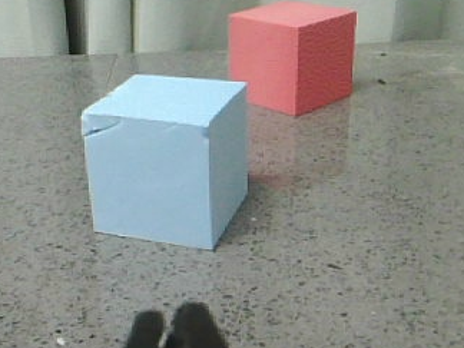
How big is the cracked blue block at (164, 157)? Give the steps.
Real span ~ 8.2 cm
Edge pixels: (159, 241), (169, 76)
Span in the image = sqrt((169 - 159)**2 + (241 - 76)**2) = 165 px
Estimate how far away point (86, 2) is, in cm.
61.4
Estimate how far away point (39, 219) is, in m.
0.35
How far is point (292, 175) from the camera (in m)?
0.38
